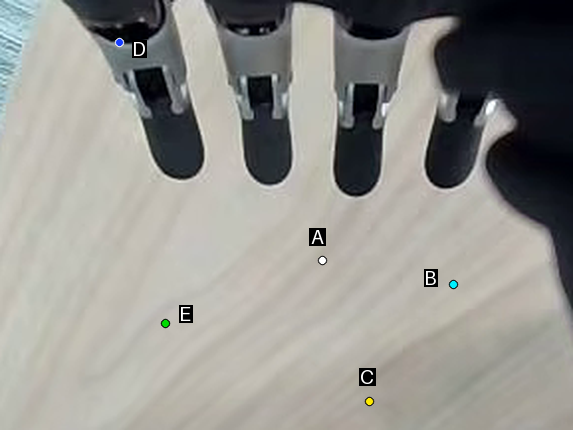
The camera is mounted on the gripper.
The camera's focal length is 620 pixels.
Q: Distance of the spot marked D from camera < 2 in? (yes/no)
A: No
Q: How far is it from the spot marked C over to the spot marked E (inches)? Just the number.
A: 4.2
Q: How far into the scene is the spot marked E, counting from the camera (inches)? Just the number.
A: 10.5
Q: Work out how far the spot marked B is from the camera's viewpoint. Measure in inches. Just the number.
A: 9.8
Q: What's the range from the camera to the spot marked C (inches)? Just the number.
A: 11.5
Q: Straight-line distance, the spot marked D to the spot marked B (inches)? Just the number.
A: 6.8
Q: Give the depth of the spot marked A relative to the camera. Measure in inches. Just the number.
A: 9.7
